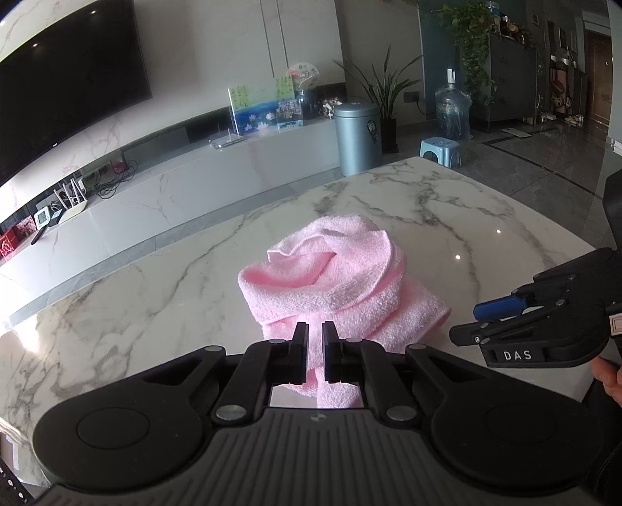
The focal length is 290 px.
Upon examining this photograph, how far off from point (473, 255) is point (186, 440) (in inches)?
16.44

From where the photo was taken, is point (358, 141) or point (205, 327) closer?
point (205, 327)

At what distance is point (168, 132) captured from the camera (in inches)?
54.55

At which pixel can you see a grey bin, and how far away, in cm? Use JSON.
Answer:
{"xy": [358, 134], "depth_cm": 140.6}

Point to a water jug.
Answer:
(453, 113)

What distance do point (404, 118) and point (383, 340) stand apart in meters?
2.298

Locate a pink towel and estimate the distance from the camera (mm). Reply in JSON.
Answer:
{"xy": [331, 280], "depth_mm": 269}

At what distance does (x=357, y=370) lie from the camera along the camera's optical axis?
0.097 meters

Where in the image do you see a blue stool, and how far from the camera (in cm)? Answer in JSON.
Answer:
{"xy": [441, 150], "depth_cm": 147.1}

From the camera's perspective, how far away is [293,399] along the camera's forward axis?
10.01 inches

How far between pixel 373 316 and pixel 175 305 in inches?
11.25

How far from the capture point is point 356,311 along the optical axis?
23.6 centimetres

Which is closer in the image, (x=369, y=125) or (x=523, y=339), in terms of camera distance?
(x=523, y=339)

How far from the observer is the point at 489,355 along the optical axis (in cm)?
15.3

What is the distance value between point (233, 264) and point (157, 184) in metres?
1.143

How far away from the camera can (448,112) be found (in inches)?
74.34

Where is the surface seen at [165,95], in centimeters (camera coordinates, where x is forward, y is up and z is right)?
(123.9, 88.8, -81.8)

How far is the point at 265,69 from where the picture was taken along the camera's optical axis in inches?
56.07

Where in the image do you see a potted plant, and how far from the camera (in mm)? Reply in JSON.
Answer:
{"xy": [385, 93], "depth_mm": 1617}

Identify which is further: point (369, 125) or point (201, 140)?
point (201, 140)

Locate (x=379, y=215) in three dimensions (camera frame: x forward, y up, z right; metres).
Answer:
(0.487, 0.075, 0.108)

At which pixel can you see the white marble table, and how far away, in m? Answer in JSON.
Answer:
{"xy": [156, 304], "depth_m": 0.382}

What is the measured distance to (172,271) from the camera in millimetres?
439
